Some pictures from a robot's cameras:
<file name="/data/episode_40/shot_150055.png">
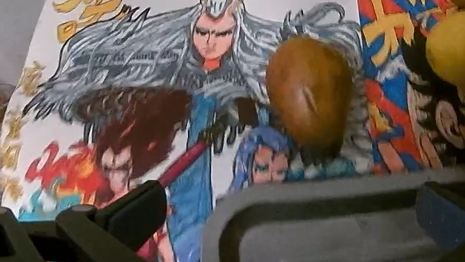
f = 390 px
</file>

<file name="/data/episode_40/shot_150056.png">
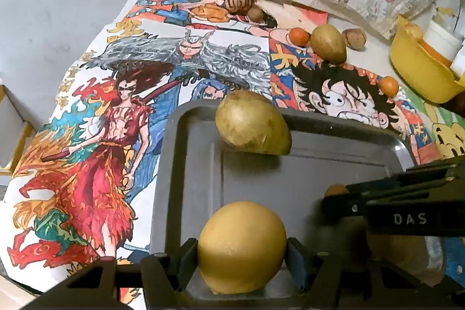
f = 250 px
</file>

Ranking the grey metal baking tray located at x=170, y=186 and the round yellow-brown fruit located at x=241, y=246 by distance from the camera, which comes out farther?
The grey metal baking tray.
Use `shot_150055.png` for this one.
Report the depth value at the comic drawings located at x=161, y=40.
27.5 cm.
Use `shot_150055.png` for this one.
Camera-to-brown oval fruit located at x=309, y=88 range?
22.5 cm.
